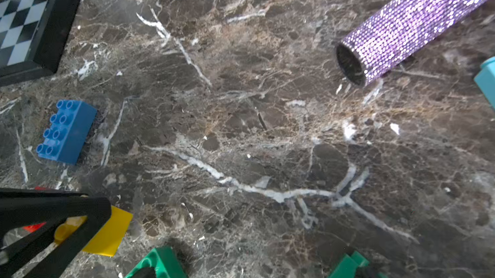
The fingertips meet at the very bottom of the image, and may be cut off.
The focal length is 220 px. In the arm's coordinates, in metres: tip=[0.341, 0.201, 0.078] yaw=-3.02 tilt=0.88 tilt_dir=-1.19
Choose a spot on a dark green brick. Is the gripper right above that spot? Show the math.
Dark green brick: pixel (162, 268)
Where the gripper would land: (282, 264)
Offset right in the picture ≈ -0.083 m
Offset up in the picture ≈ -0.004 m
Picture right, in the arm's axes = (cos(yaw), sin(yaw)) = (cos(-3.02), sin(-3.02)) = (-0.993, -0.121)
Picture up, in the arm's axes = (-sin(yaw), cos(yaw)) = (0.121, -0.993)
Move = offset right × picture right + offset up × picture up = -0.083 × (-0.993, -0.121) + (-0.004) × (0.121, -0.993) = (0.082, 0.014) m
Target = tip + move = (0.341, 0.201) + (0.082, 0.014) = (0.423, 0.215) m
Length of the move = √(0.082² + 0.014²) = 0.083 m
Lined up (within 0.02 m)? 0.083 ≥ 0.02, so no
